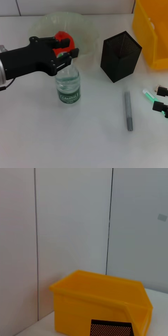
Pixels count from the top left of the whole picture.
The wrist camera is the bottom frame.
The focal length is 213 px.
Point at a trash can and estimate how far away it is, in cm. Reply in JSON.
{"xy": [101, 299], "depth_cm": 43.8}
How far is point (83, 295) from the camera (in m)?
0.452
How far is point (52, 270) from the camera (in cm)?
56.8
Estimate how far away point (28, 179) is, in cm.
44.3
